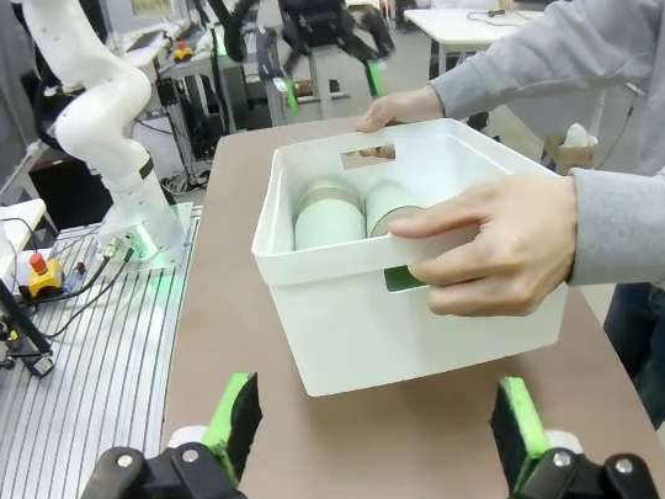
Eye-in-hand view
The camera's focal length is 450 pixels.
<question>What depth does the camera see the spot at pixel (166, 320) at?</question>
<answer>32.3 in.</answer>
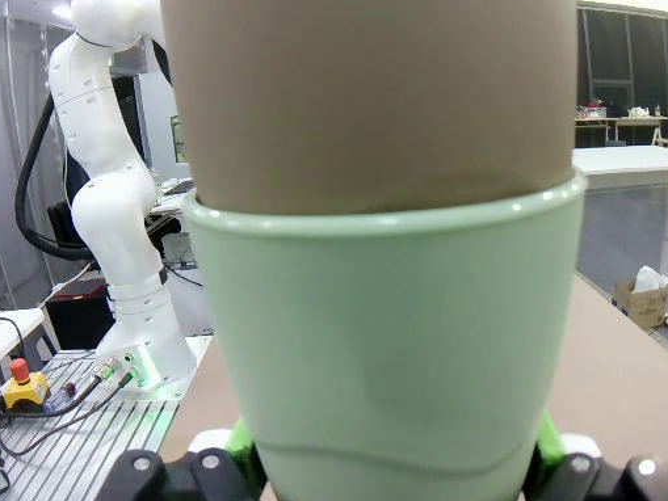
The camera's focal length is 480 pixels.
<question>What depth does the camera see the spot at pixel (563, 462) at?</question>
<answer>3.5 in.</answer>
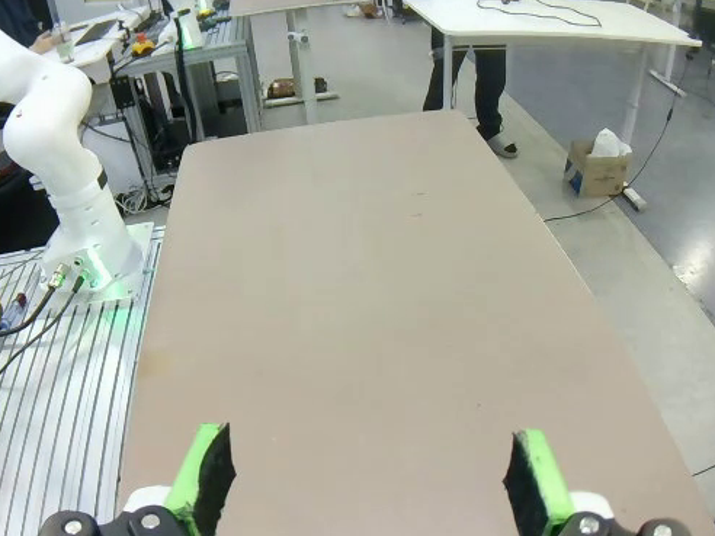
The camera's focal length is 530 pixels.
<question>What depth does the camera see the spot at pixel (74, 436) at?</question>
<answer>26.9 in.</answer>
